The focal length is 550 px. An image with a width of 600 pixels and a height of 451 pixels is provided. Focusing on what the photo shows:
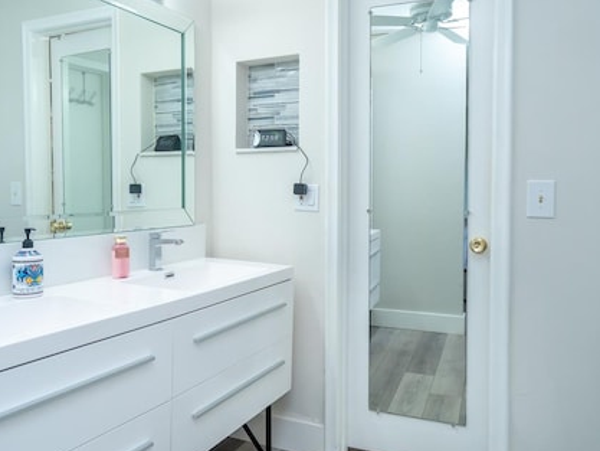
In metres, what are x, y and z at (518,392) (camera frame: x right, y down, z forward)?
(0.80, 0.61, 2.17)

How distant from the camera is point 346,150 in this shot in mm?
2404

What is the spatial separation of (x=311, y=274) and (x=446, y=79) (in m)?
0.99

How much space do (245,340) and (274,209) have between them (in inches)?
27.6

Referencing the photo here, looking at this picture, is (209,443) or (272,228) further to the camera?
(272,228)

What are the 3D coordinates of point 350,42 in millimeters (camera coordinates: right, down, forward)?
(215, -793, 2390)

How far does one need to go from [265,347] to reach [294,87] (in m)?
1.14

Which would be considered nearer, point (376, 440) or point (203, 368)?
point (203, 368)

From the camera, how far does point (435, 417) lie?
7.85ft

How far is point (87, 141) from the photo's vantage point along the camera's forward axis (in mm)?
1919

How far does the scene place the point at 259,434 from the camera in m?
2.56

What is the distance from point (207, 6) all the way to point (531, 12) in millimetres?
1390

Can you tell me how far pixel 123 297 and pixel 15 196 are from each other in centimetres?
46

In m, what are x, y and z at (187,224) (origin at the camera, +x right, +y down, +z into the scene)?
(-0.51, -0.01, 2.45)

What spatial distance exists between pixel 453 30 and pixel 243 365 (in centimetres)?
154

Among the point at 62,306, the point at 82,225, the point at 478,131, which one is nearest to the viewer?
the point at 62,306

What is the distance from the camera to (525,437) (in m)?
2.17

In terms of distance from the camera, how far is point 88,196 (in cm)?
193

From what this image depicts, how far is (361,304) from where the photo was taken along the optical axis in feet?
8.08

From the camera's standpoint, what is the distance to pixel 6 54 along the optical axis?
5.22 ft

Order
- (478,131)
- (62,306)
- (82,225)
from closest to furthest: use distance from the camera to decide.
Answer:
(62,306)
(82,225)
(478,131)

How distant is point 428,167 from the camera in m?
2.34
